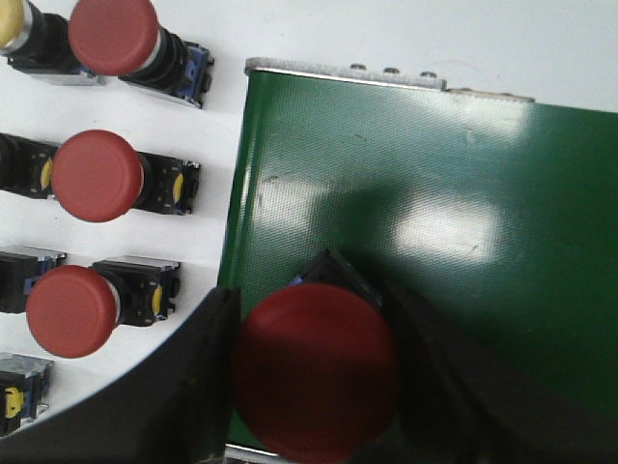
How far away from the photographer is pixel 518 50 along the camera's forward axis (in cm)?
24.3

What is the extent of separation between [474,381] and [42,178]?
22.8cm

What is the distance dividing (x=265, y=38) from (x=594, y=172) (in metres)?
0.17

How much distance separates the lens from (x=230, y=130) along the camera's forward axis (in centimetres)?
26.2

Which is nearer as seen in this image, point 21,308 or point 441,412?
point 441,412

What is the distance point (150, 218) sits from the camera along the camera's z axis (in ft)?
0.87

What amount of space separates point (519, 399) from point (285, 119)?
13.9 cm

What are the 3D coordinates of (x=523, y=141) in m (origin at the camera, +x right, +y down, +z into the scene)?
(0.079, -0.026, 0.177)

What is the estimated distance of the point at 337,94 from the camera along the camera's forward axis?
7.27 inches

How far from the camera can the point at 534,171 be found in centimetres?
17.6

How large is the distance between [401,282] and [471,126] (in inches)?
2.55

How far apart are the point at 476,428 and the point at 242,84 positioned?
22.3cm

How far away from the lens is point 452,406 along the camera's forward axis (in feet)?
0.26

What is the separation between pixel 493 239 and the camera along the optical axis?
178 millimetres

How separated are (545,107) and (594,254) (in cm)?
5.6

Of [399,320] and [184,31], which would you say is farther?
[184,31]

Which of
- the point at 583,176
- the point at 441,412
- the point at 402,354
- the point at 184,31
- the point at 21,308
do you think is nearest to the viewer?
the point at 441,412

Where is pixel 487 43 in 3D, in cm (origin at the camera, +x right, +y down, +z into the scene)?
(9.1, -8.6, 24.5)

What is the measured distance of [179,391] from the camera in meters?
0.07

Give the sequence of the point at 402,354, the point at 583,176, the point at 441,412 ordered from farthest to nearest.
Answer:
the point at 583,176 → the point at 402,354 → the point at 441,412

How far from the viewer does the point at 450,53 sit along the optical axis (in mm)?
247

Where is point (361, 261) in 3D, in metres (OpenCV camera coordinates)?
(0.020, 0.020, 0.184)

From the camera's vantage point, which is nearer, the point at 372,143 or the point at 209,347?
the point at 209,347
